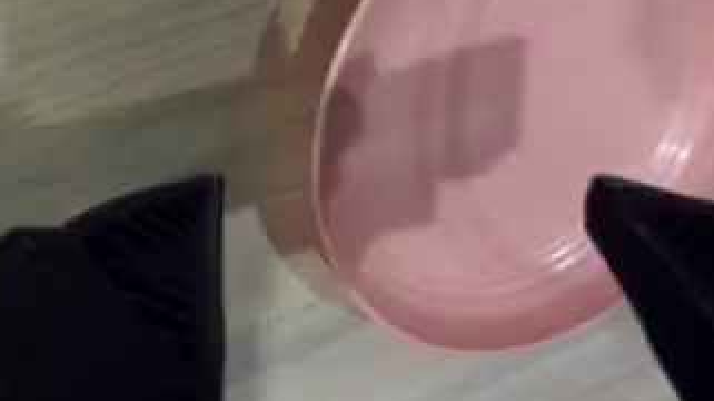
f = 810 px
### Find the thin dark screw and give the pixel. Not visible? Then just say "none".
none

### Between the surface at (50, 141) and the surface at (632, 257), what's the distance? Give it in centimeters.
15

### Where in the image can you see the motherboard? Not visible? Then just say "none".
none

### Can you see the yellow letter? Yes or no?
no

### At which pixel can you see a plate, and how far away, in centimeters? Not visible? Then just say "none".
(548, 72), 29 cm

